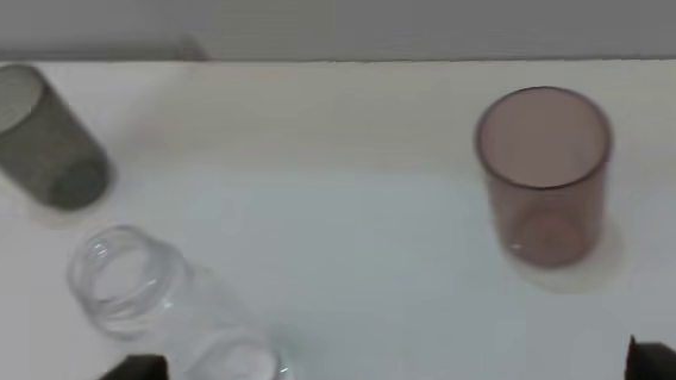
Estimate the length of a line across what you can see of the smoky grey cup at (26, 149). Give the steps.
Actual size: about 6.1 cm
Edges: (1, 170), (71, 113)
Size in the image = sqrt((71 - 1)^2 + (170 - 113)^2) = 90 px
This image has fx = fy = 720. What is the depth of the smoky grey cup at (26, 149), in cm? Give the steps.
Depth = focal length * actual size / size in the image = 720 * 6.1 / 90 = 48.8 cm
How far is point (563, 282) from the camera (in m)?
0.450
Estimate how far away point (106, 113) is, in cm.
60.7
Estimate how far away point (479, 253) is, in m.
0.471
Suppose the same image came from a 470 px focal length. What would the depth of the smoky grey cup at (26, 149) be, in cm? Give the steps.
Depth = focal length * actual size / size in the image = 470 * 6.1 / 90 = 31.9 cm
